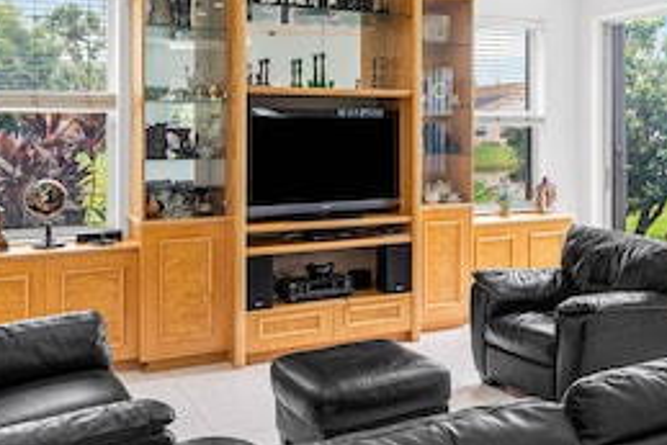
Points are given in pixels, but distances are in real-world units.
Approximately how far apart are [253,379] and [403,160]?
5.68 ft

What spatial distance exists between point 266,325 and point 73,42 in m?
2.14

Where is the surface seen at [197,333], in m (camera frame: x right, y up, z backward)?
(-0.78, -0.64, -5.48)

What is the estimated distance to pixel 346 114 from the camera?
226 inches

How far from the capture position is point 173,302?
541cm

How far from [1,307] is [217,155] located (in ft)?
4.74

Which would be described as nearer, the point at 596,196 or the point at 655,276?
the point at 655,276

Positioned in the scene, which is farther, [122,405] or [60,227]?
[60,227]

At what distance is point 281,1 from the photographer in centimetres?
568

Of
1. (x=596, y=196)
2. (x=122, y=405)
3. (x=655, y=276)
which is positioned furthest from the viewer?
(x=596, y=196)

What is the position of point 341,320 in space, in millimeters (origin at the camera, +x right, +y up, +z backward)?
(78, -620, -5714)

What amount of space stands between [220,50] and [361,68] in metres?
0.99

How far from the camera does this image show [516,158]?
7029 mm

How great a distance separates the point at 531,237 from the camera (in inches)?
254

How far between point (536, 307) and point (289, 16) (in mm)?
2516

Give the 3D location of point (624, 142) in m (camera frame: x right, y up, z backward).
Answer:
(2.41, 0.65, -6.78)

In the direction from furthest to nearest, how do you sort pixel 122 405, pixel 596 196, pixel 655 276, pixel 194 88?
pixel 596 196
pixel 194 88
pixel 655 276
pixel 122 405

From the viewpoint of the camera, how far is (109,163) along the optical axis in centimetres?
581

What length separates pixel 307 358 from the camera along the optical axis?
3.92m

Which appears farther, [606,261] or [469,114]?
[469,114]

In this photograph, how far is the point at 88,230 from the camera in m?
5.75

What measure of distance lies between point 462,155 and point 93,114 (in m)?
2.49

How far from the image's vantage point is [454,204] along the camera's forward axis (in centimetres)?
620
